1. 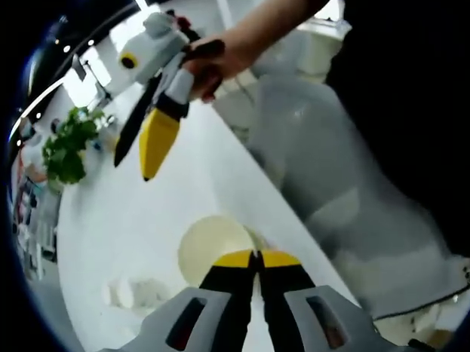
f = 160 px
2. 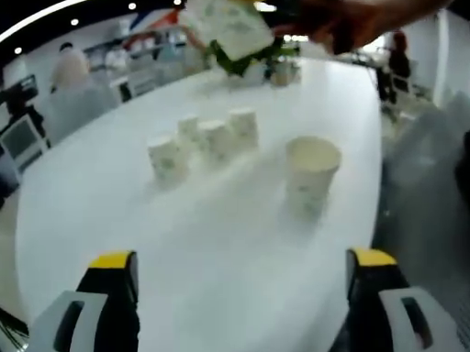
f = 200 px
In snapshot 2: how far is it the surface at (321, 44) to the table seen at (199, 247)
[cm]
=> around 32 cm
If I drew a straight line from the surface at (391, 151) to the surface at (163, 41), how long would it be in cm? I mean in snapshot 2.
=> around 525 cm
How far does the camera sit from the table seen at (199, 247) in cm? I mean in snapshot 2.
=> around 24 cm
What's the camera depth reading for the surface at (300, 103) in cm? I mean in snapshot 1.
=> around 21 cm
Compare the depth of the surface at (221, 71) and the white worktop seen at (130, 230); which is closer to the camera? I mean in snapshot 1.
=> the surface at (221, 71)
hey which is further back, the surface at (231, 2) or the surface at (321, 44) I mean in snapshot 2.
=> the surface at (321, 44)
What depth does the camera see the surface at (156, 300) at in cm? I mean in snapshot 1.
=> around 18 cm
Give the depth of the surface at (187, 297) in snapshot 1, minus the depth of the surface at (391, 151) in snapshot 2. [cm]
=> -26 cm
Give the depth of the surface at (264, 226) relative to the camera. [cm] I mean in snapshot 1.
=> around 24 cm
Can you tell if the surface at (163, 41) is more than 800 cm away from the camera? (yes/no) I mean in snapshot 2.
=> no
